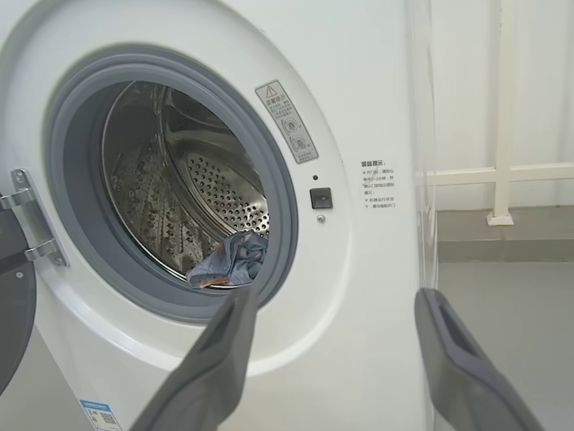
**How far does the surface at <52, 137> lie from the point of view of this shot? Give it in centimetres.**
47.7 cm.

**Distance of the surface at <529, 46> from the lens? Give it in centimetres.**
98.1 cm.

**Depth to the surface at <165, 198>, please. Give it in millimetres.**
791 mm.

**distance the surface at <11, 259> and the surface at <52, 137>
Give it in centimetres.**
16.2 cm.

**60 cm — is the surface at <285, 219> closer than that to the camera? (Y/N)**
Y.

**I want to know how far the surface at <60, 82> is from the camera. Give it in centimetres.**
44.2 cm.

